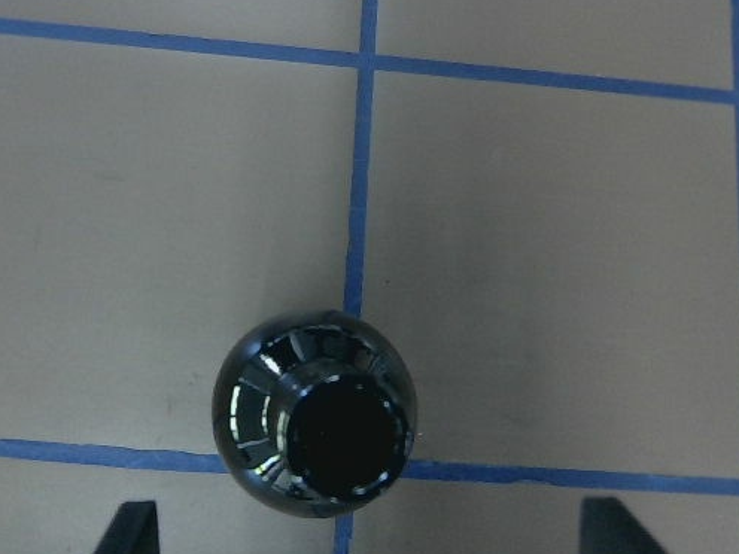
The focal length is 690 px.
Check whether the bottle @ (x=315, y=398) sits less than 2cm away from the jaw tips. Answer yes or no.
no
